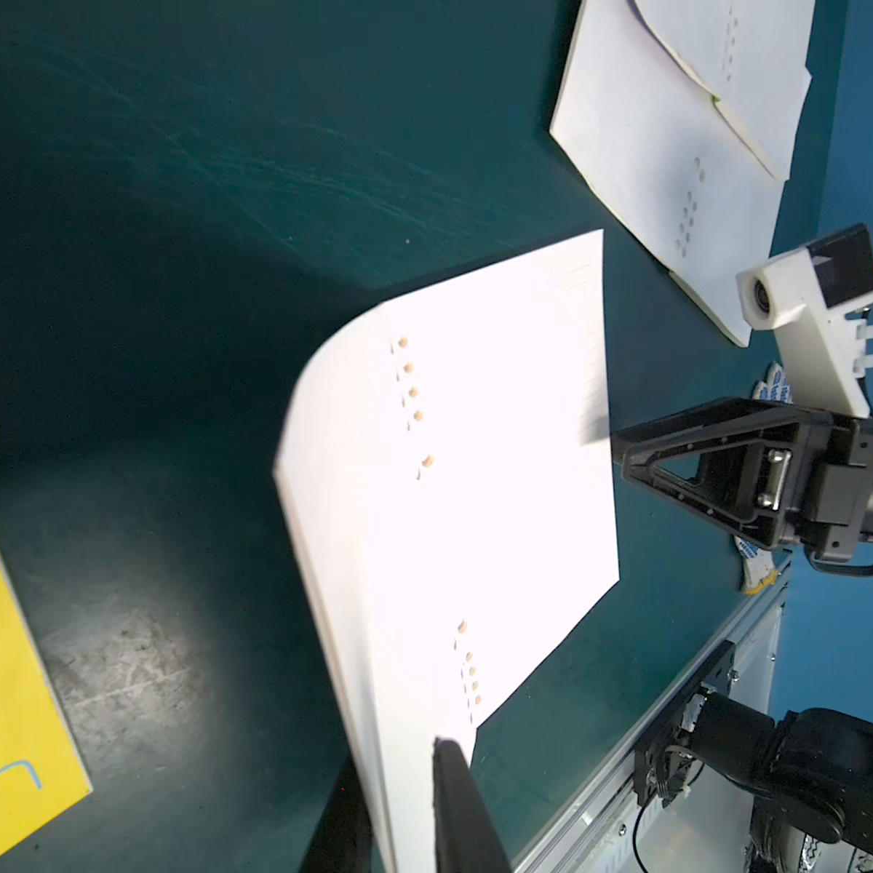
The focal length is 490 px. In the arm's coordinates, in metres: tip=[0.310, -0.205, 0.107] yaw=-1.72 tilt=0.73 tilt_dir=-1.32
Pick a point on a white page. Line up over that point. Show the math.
White page: at (655, 150)
Spot straight below the gripper: (232, 577)
Error right in the image ≈ 0.249 m
Error up in the image ≈ 0.176 m
Image right, in the arm's axes = (cos(yaw), sin(yaw)) = (cos(-1.72), sin(-1.72)) = (-0.149, -0.989)
Image up, in the arm's axes = (-sin(yaw), cos(yaw)) = (0.989, -0.149)
Move = error right × image right + error up × image up = 0.249 × (-0.149, -0.989) + 0.176 × (0.989, -0.149) = (0.137, -0.272) m
Goal = tip + move = (0.310, -0.205) + (0.137, -0.272) = (0.447, -0.477) m
Length of the move = √(0.137² + (-0.272)²) = 0.305 m
Lined up to begin with (within 0.02 m)? 0.305 ≥ 0.02, so no
